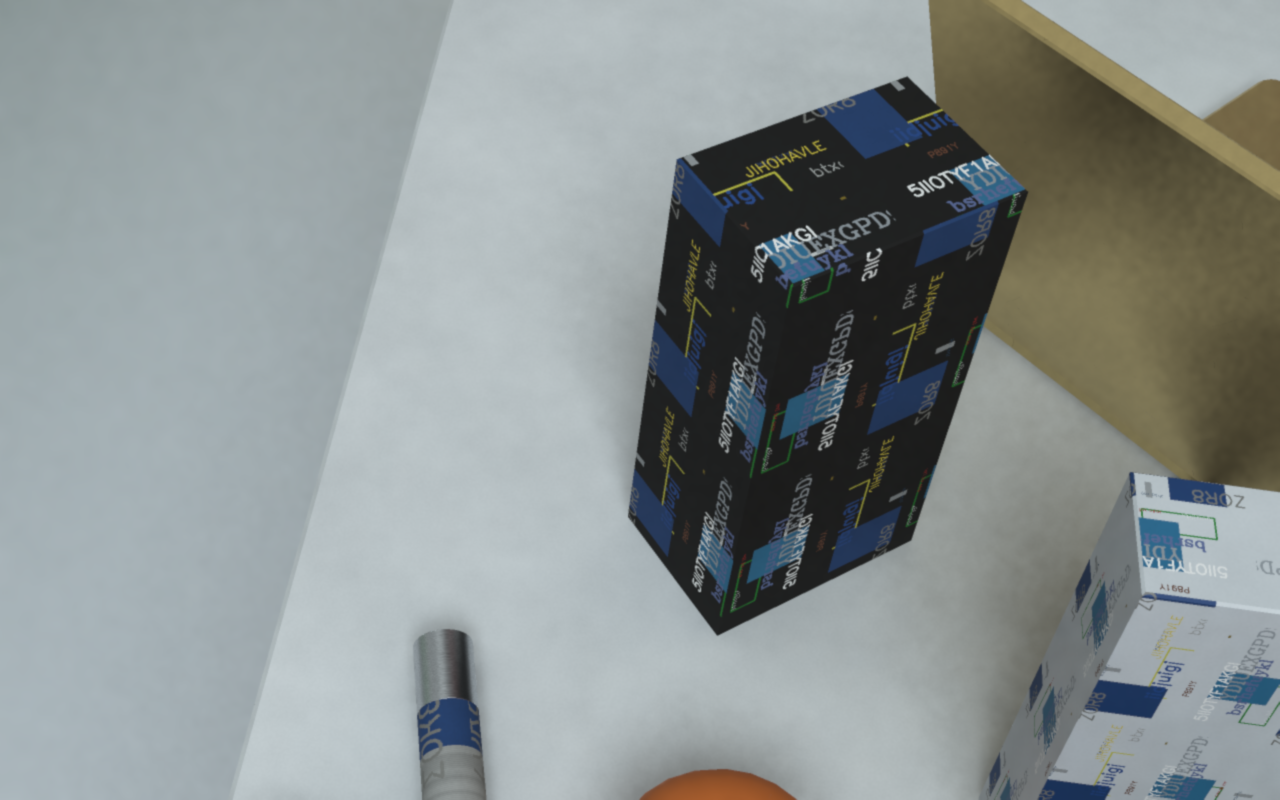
1. how far is it the battery at pixel (448, 717) to the box at pixel (813, 343)
Give it in inches.
7.0
2. the depth at the battery at pixel (448, 717) in inches?
24.0
3. Verify: the surface at (495, 129) has smaller depth from the camera than the surface at (140, 191). True or false?
true
4. Is the camera more than 10 inches away from the surface at (1076, 329)? True or false?
true
5. Quick one: the surface at (850, 314) nearer the lens than the surface at (1262, 152)? True or false?
true
6. From this vantage point, how far off is the box at pixel (813, 343) in inches?
21.9
7. How far would I have to move to get from the surface at (1076, 329) to the surface at (834, 406) in a straight line in inches?
6.3
